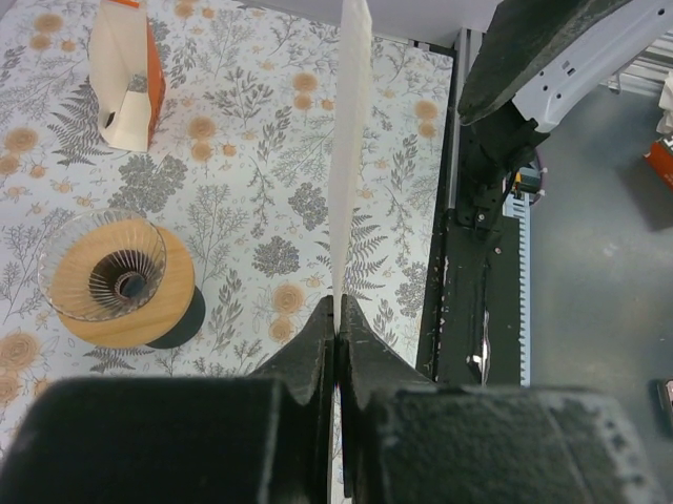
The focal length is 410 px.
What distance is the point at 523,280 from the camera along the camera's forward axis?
587 mm

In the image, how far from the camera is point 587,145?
2.293 feet

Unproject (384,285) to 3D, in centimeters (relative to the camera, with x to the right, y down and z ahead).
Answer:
(5.6, 4.3, 56.0)

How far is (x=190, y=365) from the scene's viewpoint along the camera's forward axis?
489 millimetres

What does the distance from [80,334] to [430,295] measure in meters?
0.416

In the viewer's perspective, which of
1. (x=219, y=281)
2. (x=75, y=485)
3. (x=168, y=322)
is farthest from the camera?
(x=219, y=281)

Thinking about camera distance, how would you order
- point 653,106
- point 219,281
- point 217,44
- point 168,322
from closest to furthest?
point 168,322, point 219,281, point 217,44, point 653,106

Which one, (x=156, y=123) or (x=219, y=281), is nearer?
(x=219, y=281)

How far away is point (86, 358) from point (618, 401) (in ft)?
2.217

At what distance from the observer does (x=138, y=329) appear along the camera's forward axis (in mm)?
360

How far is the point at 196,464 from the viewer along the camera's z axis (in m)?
0.030

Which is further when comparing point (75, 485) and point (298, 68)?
point (298, 68)

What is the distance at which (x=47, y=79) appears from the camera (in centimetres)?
59.8

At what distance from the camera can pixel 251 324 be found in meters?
0.516

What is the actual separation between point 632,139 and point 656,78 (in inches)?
6.75

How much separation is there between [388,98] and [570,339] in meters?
0.459

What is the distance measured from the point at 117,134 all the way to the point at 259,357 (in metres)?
0.370

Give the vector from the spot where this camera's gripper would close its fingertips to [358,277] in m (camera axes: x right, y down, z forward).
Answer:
(0.023, 0.014, 0.409)

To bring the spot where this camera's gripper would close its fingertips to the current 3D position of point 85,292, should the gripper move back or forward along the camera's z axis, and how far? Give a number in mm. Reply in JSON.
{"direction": "forward", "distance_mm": 213}

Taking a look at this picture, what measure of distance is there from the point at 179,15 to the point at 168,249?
497mm

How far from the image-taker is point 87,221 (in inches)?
13.73

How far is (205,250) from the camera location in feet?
1.776

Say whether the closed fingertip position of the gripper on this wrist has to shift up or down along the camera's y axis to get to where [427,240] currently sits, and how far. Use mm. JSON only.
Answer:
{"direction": "up", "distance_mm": 37}

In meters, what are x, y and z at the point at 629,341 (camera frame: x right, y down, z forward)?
(0.407, 0.126, 0.579)

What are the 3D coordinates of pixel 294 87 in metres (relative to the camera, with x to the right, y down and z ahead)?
(-0.077, -0.265, 0.656)

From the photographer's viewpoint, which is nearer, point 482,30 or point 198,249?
point 198,249

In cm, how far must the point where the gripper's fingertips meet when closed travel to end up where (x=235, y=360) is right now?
38.8
